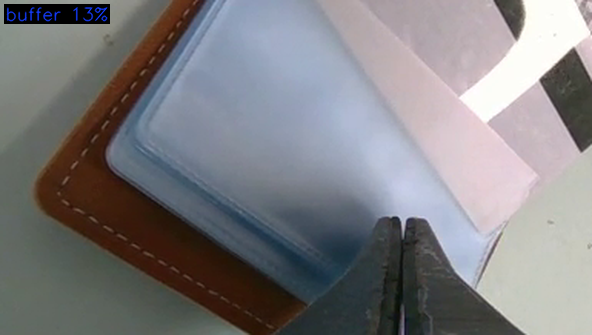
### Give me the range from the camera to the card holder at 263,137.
roughly 5.3 inches

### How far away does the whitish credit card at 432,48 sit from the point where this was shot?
roughly 5.9 inches

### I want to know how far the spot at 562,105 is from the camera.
roughly 6.4 inches

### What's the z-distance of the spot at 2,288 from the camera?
roughly 4.8 inches

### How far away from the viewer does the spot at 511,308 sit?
roughly 7.2 inches

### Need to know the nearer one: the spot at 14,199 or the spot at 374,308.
the spot at 374,308

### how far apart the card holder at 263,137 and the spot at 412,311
roughly 2.2 inches

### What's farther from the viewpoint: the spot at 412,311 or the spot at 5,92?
the spot at 5,92

